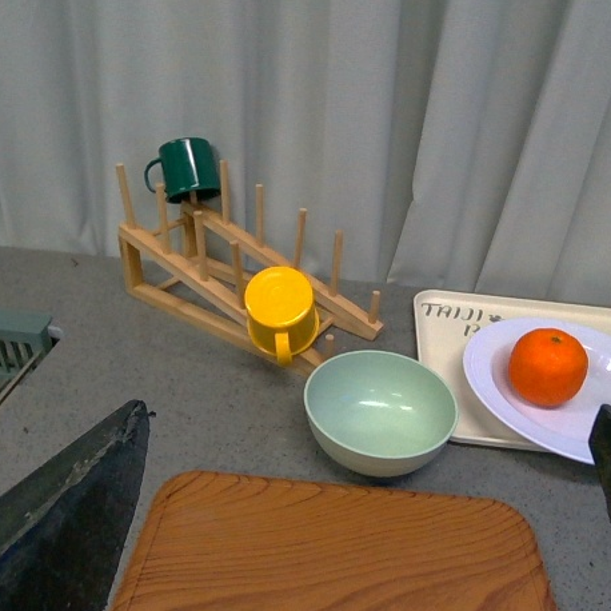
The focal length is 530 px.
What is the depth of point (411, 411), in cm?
51.7
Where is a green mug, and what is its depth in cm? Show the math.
Position in the image: (187, 160)
Opposite edges: (177, 140), (183, 198)
Apparent size = sqrt((183 - 177)^2 + (198 - 140)^2) = 58 px
Actual size ≈ 7.3 cm
Depth = focal length * actual size / apparent size = 530 * 7.3 / 58 = 66.7 cm
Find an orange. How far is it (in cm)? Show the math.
Position in the image: (548, 362)
Opposite edges: (548, 328), (548, 406)
Apparent size = 406 - 328 = 78 px
Actual size ≈ 7.8 cm
Depth = focal length * actual size / apparent size = 530 * 7.8 / 78 = 53.0 cm
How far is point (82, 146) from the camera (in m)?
0.720
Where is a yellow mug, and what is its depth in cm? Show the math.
Position in the image: (279, 294)
Opposite edges: (276, 268), (288, 363)
Apparent size = sqrt((288 - 276)^2 + (363 - 268)^2) = 96 px
Actual size ≈ 9.4 cm
Depth = focal length * actual size / apparent size = 530 * 9.4 / 96 = 51.9 cm
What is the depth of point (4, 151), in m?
0.708
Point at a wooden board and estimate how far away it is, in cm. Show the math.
Position in the image: (243, 555)
Opposite edges: (134, 552), (538, 552)
Apparent size = 538 - 134 = 404 px
Actual size ≈ 30.5 cm
Depth = focal length * actual size / apparent size = 530 * 30.5 / 404 = 40.0 cm
